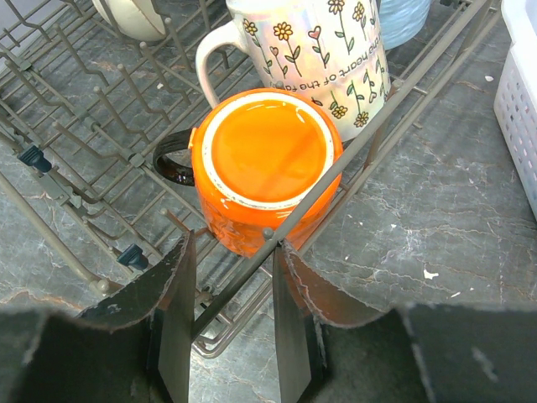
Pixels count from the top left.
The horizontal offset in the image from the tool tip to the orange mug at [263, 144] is 1.6cm to the right.
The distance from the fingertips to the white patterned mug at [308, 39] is 13.7cm.
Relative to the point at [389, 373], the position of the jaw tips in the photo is higher.
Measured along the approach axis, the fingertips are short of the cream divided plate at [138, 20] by 26.0cm.
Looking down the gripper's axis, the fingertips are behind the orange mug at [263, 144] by 7.0cm.
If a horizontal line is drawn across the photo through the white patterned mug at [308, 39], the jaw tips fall below it.
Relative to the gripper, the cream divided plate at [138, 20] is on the left.
